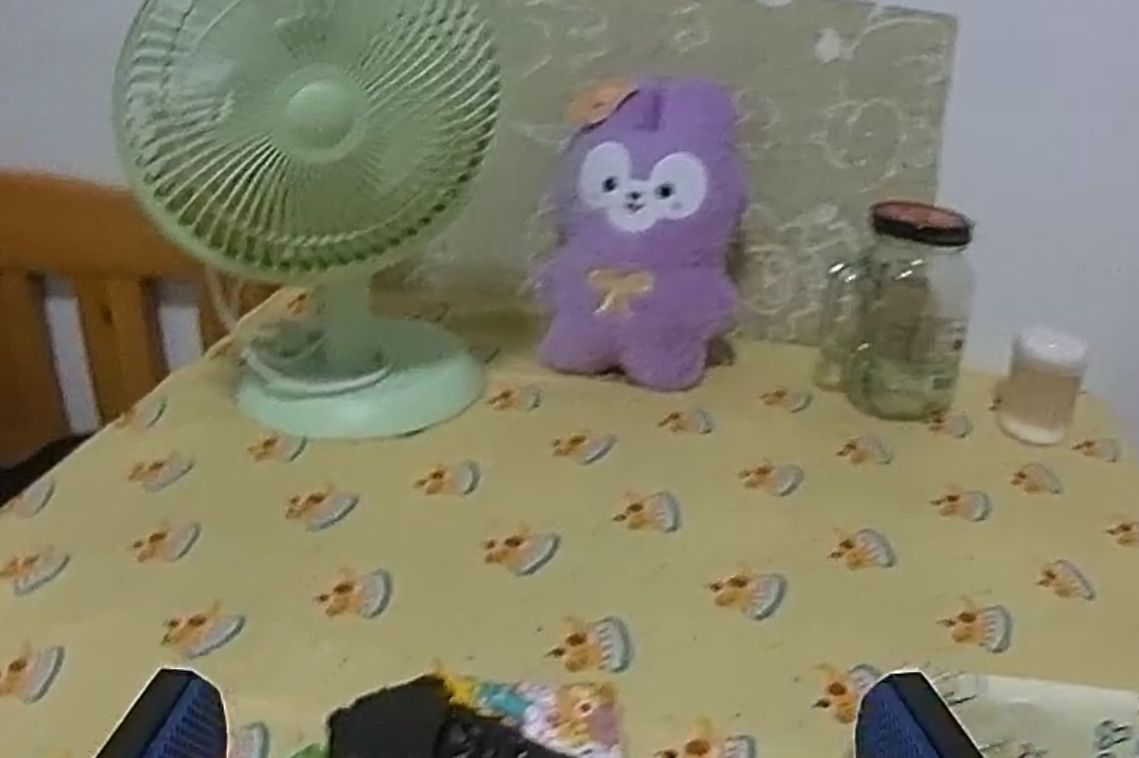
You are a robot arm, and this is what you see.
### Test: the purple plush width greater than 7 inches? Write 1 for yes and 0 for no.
0

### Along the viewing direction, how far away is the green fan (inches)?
16.8

